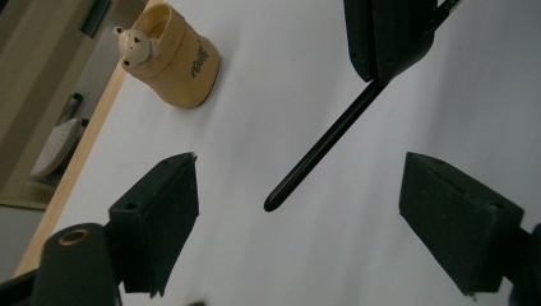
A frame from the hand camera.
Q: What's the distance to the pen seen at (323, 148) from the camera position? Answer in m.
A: Roughly 0.109 m.
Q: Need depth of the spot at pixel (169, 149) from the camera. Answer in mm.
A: Roughly 316 mm.
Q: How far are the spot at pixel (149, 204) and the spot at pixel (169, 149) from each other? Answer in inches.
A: Roughly 10.3 in.
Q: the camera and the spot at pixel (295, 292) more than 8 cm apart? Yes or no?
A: Yes.
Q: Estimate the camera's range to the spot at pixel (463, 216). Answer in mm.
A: Roughly 69 mm.
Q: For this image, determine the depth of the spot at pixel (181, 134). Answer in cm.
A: Roughly 31.3 cm.
